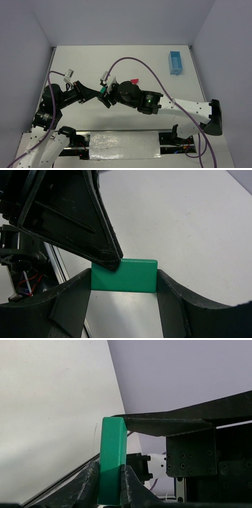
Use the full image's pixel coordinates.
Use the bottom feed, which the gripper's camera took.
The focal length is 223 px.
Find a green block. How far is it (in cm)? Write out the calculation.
Location: (111, 460)
Endpoints: (110, 505), (115, 418)
Size in the image = √((115 − 110)² + (505 − 418)²) = 87 px
True size ≈ 6.0 cm
Distance = focal length × true size / size in the image = 223 × 6.0 / 87 = 15.4 cm
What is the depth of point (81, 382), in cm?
63.5
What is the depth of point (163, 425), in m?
0.17
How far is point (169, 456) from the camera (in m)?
0.22
